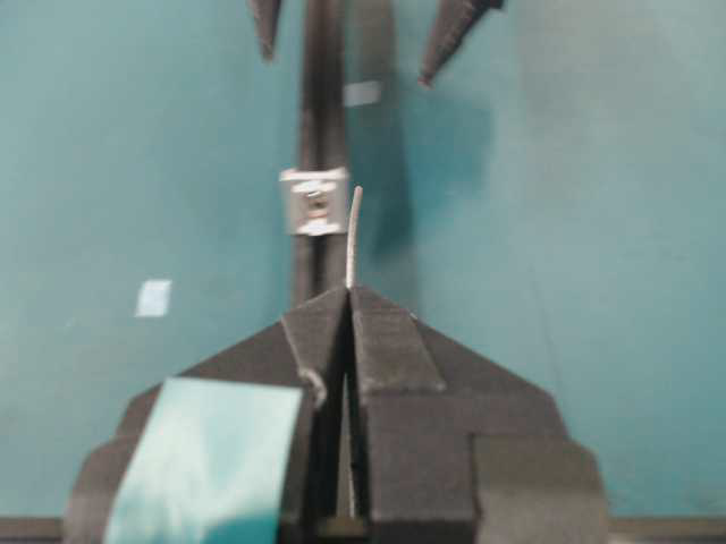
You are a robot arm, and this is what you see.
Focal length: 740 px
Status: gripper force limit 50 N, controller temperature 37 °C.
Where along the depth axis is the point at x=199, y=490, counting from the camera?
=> about 7.8cm
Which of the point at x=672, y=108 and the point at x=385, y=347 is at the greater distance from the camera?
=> the point at x=672, y=108
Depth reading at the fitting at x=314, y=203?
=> about 24.6cm
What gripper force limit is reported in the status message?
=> 50 N
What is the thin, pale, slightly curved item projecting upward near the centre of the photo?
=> A thin wire or strand
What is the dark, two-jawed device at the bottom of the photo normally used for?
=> Grasping and holding objects
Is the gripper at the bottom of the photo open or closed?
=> Closed
